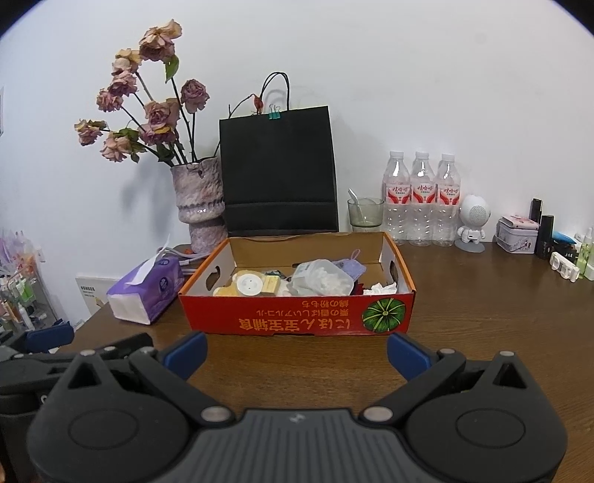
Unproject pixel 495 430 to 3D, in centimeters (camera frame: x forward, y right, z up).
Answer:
(4.1, 4.3, -3.6)

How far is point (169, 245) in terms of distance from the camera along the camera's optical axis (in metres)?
0.853

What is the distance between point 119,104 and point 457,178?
836 mm

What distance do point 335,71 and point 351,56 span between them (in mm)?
59

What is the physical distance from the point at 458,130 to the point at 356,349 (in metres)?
0.580

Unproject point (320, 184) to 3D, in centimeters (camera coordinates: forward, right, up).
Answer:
(56.1, 4.7, 17.4)

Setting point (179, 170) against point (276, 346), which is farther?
point (179, 170)

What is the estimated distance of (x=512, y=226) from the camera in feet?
1.762

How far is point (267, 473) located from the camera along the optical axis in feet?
0.126

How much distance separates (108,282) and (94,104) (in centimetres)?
75.0

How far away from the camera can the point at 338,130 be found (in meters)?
0.608

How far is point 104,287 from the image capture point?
1029 mm

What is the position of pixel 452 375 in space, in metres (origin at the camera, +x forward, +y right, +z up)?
(0.070, 0.047, -0.033)

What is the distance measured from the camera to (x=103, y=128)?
512 mm

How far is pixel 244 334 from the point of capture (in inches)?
15.76

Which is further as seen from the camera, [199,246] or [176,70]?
[199,246]

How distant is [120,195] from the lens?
0.812 metres

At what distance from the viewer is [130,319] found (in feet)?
1.448

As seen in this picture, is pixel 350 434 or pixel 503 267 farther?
pixel 503 267

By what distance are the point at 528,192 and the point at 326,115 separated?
23.45 inches

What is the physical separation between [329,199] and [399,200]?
0.568 feet

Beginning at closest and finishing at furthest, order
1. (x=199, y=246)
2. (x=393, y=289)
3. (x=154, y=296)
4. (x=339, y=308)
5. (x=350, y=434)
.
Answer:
(x=350, y=434) < (x=339, y=308) < (x=393, y=289) < (x=154, y=296) < (x=199, y=246)

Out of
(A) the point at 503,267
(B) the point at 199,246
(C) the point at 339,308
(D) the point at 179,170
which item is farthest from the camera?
(B) the point at 199,246
